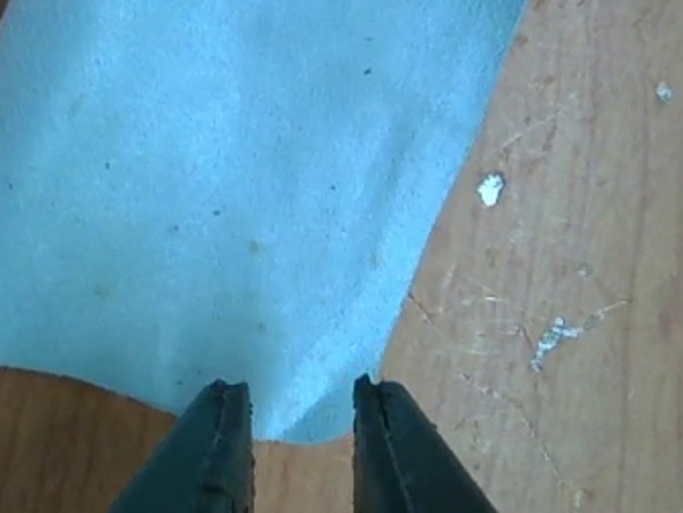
How far do I shift left or right to line up with the light blue cloth @ (220, 121)? left by 1.2 cm
Wrist camera view: which way, up or down, to aim the gripper at the light blue cloth @ (220, 121)? up
How much more must the gripper move forward for its fingers to be level with the light blue cloth @ (220, 121)? about 3.2 cm
